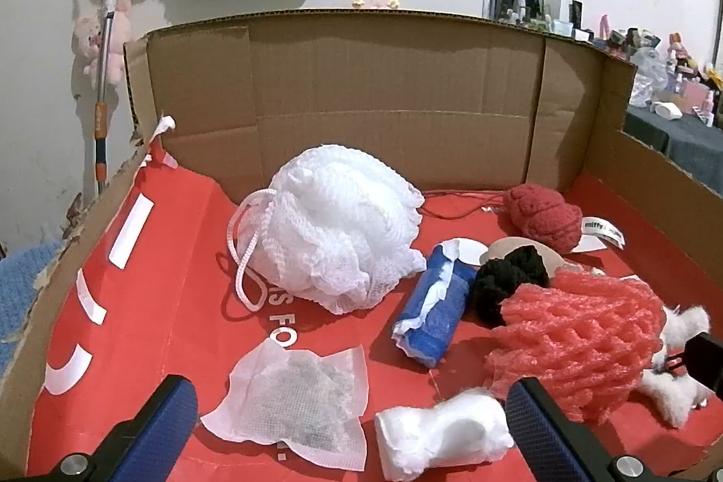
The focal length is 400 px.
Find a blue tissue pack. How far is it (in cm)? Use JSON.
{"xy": [435, 309], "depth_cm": 17.4}
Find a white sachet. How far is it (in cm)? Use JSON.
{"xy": [295, 407], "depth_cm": 14.2}
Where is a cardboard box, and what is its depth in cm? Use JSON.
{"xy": [398, 75], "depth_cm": 24.5}
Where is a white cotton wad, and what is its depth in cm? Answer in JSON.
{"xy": [443, 435], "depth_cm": 12.3}
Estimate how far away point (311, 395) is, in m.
0.14
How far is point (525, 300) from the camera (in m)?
0.14
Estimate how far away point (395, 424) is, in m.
0.13
